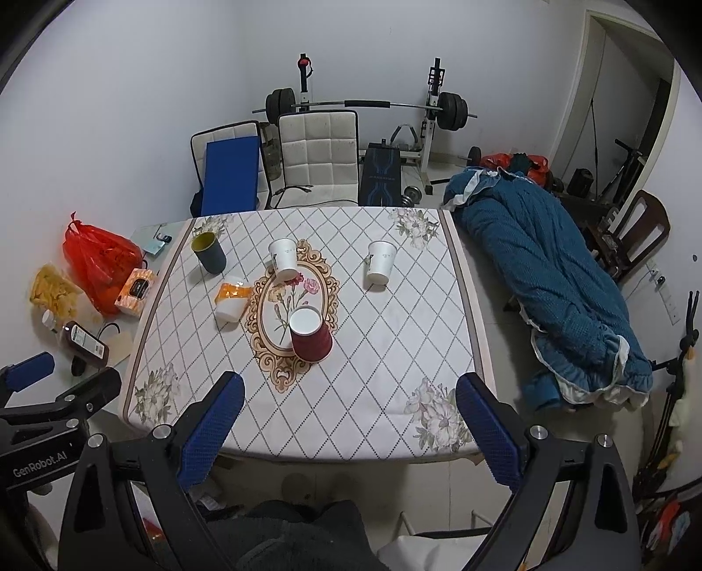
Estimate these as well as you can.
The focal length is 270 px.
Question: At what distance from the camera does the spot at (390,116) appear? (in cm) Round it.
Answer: 199 centimeters, roughly.

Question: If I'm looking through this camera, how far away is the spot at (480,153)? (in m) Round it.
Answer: The camera is 2.13 meters from the spot at (480,153).

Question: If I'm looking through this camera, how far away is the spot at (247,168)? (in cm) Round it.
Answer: The camera is 117 centimeters from the spot at (247,168).

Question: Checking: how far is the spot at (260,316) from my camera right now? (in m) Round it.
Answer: 0.69 meters, roughly.

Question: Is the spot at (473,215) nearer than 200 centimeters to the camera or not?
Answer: yes

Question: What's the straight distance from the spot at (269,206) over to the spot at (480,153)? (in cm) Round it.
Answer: I'd say 208 centimeters.

